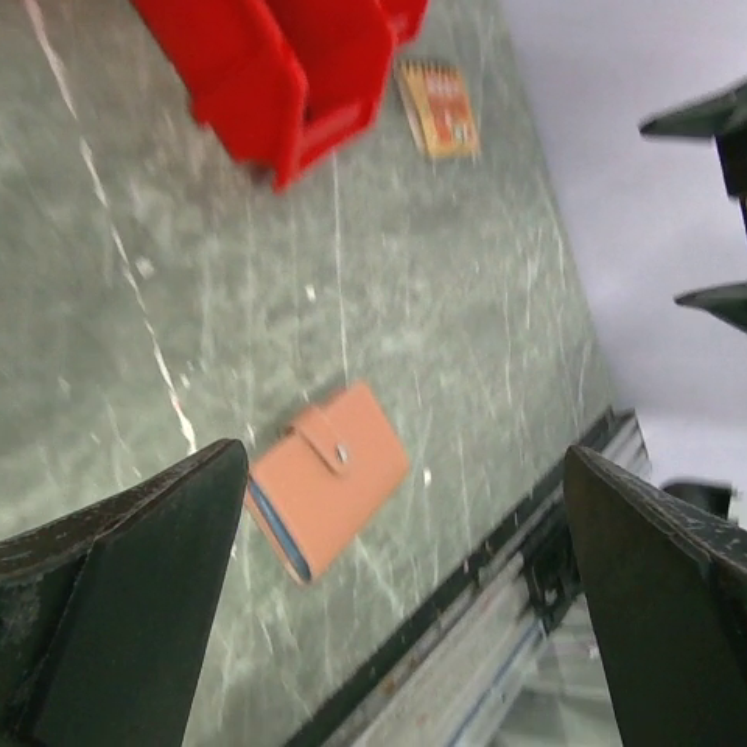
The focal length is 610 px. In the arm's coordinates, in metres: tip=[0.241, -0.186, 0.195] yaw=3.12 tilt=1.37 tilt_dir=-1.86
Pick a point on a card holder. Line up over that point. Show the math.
Card holder: at (318, 486)
Going straight down, the gripper lands at: (78, 516)
Gap right in the picture ≈ 0.116 m
Gap up in the picture ≈ 0.029 m
Picture right, in the arm's axes = (cos(yaw), sin(yaw)) = (cos(3.12), sin(3.12)) = (-1.000, 0.022)
Picture up, in the arm's axes = (-sin(yaw), cos(yaw)) = (-0.022, -1.000)
Move = gap right × picture right + gap up × picture up = 0.116 × (-1.000, 0.022) + 0.029 × (-0.022, -1.000) = (-0.117, -0.026) m
New position = tip + move = (0.241, -0.186) + (-0.117, -0.026) = (0.124, -0.212) m
Length of the move = √((-0.117)² + (-0.026)²) = 0.120 m
Lined up to begin with (within 0.02 m)? 0.120 ≥ 0.02, so no
